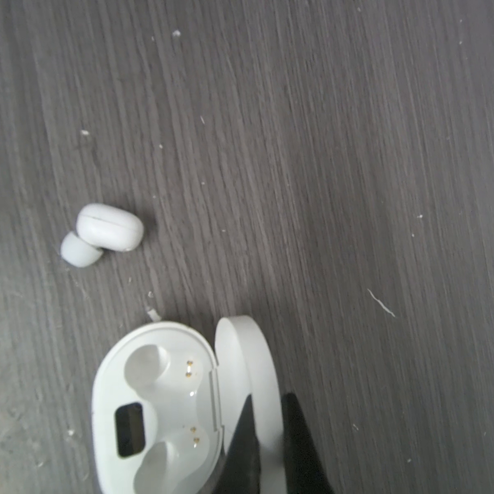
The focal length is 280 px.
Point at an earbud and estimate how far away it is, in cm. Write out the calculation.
Location: (109, 229)
Edges: (86, 266), (120, 209)
Size in pixels = sqrt((120 - 86)^2 + (266 - 209)^2) = 66 px
Real size ≈ 2.3 cm
Depth = focal length * real size / size in pixels = 280 * 2.3 / 66 = 9.8 cm
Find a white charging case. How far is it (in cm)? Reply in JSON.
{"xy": [161, 378], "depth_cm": 9.8}
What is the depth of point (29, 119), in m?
0.10
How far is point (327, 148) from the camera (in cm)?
14.9
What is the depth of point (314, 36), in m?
0.15
